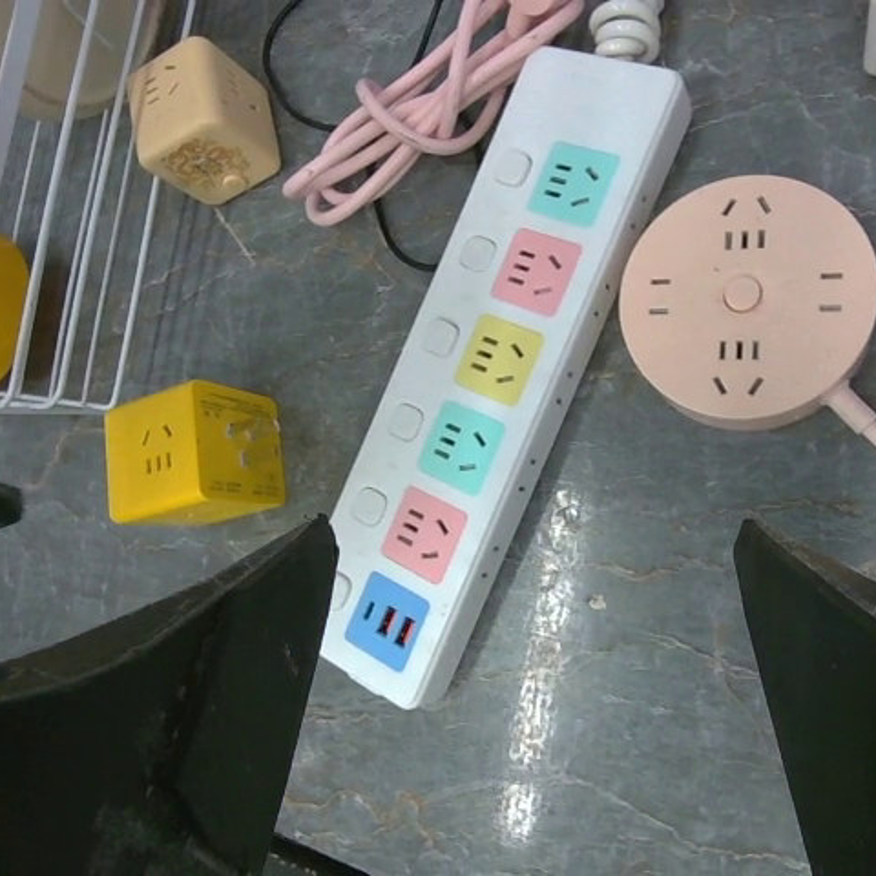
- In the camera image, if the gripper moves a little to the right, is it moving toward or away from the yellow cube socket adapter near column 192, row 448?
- Away from
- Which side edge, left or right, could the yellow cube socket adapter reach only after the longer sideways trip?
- Right
